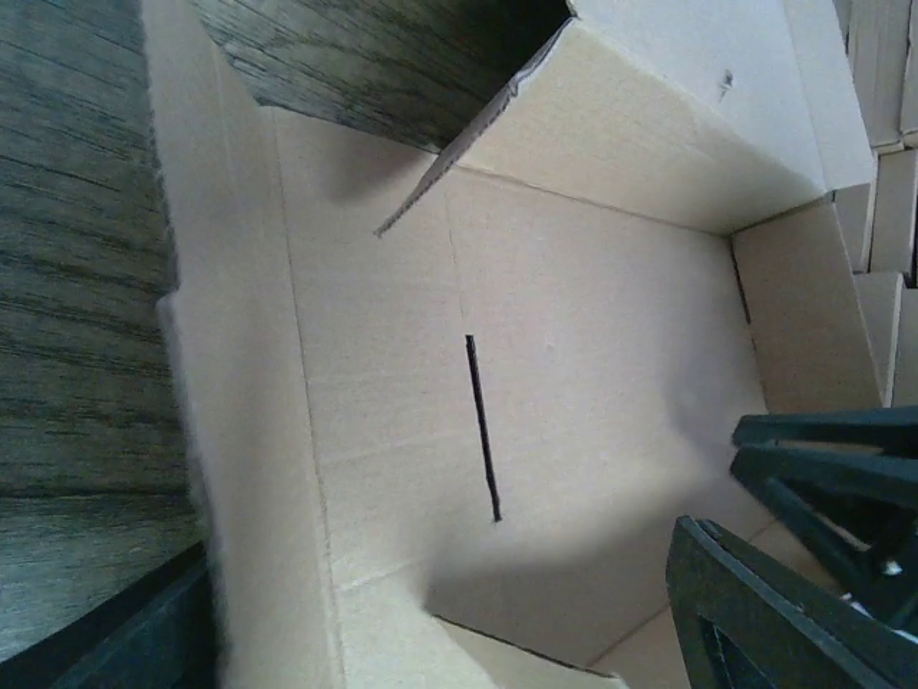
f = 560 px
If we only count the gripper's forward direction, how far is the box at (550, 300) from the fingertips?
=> approximately 5.9 in
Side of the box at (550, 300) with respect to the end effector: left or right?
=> right
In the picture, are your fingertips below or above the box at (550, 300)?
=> below
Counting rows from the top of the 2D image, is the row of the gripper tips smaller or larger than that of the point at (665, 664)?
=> smaller
